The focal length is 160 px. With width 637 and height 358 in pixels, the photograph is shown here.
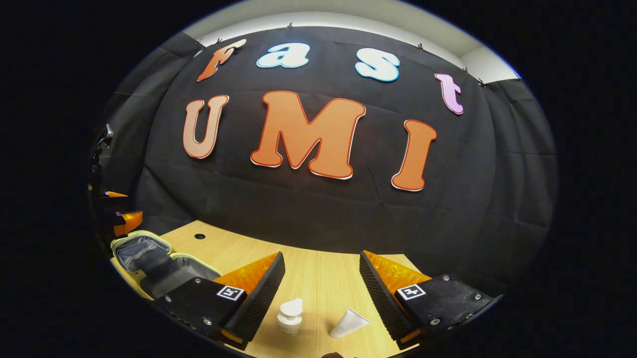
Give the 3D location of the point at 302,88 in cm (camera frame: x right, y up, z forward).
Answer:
(-6.2, 37.8, 47.4)

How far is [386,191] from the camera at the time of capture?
21.49 inches

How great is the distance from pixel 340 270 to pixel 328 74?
83.2 cm

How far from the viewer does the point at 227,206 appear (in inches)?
22.63

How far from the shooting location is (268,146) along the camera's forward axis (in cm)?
51.0

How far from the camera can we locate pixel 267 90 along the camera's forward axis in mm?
476

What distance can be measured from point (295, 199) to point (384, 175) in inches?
12.91

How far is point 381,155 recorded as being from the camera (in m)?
0.516

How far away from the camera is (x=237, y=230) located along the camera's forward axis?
0.616m

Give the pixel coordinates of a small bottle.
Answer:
(289, 315)

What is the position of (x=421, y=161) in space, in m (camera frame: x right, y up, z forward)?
(0.384, 0.092, 0.518)

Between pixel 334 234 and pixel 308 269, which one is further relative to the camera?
pixel 334 234

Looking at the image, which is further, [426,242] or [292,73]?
[426,242]

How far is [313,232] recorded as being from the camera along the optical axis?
0.602 meters

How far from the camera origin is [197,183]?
1.798ft

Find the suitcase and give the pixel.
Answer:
(150, 258)

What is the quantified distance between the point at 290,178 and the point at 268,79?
1.459ft

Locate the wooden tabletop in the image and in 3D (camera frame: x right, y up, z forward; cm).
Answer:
(319, 278), at (-0.2, -37.0, 46.0)

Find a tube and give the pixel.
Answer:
(348,323)

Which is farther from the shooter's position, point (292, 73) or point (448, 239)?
point (448, 239)

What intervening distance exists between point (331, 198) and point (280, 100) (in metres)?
0.429
